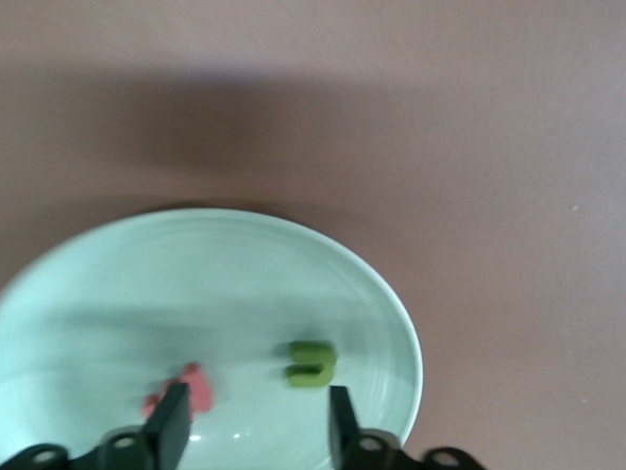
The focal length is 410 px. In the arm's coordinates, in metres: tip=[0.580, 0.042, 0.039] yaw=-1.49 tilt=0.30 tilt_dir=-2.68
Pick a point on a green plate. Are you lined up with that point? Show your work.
Green plate: at (148, 295)
Spot straight below the gripper: (256, 348)
Offset right in the picture ≈ -0.046 m
Offset up in the picture ≈ 0.034 m
Picture right, in the arm's axes = (cos(yaw), sin(yaw)) = (cos(-1.49), sin(-1.49)) = (0.081, -0.997)
Picture up, in the arm's axes = (-sin(yaw), cos(yaw)) = (0.997, 0.081)
Move = offset right × picture right + offset up × picture up = -0.046 × (0.081, -0.997) + 0.034 × (0.997, 0.081) = (0.030, 0.049) m
New position = tip + move = (0.580, 0.042) + (0.030, 0.049) = (0.610, 0.091) m
Length of the move = √(0.030² + 0.049²) = 0.057 m
Lined up (within 0.02 m)? 0.057 ≥ 0.02, so no
